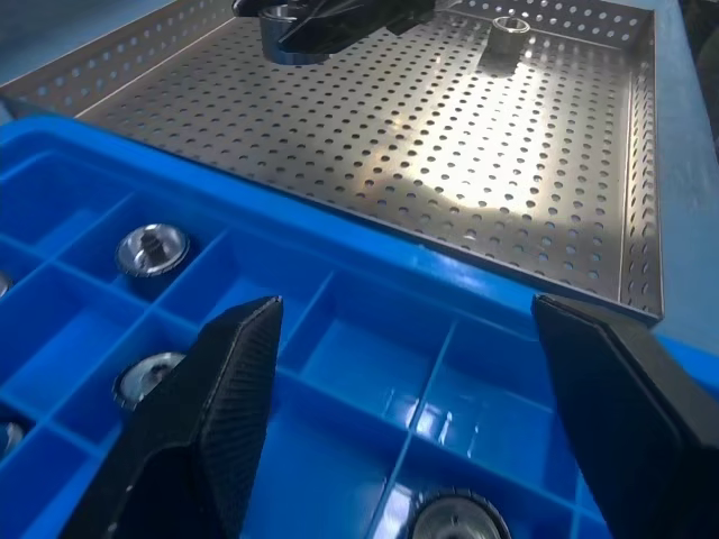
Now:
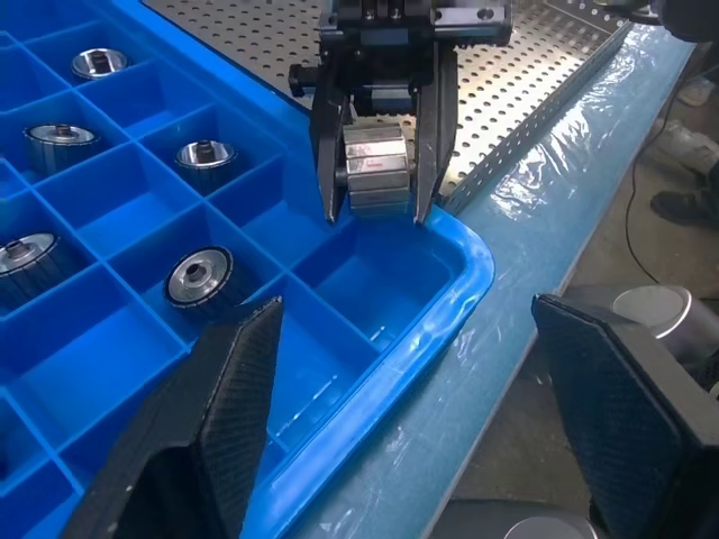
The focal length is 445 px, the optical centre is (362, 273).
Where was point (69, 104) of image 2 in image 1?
[149, 328]
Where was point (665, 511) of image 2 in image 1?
on the gripper
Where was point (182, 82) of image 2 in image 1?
[276, 251]
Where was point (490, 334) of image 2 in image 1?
out of view
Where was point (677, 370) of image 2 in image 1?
on the gripper
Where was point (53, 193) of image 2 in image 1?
hidden
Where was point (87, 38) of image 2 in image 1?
[124, 220]
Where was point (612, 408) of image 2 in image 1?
on the gripper
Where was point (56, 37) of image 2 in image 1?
[92, 233]
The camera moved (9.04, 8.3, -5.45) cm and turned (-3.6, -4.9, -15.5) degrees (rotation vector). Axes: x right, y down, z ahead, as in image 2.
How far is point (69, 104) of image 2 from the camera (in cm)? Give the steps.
In image 1: (149, 328)
Lens distortion: too large to triangulate
Depth ≈ 24.1 cm
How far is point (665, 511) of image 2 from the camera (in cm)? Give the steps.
In image 1: it moves with the camera, so can't triangulate
Depth ≈ 6.2 cm
